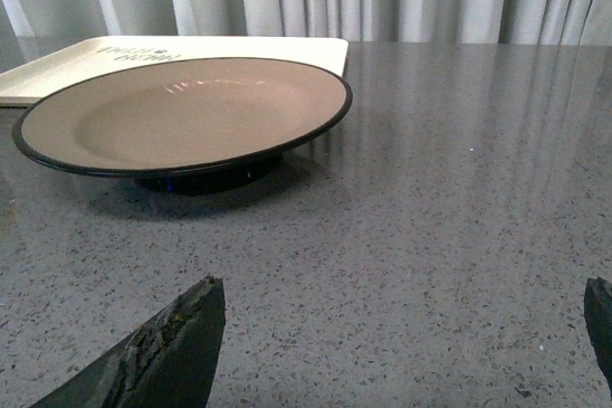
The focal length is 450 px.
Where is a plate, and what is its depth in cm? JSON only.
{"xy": [184, 113], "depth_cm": 38.4}
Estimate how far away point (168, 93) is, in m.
0.395
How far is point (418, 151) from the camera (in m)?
0.371
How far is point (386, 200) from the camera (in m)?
0.304
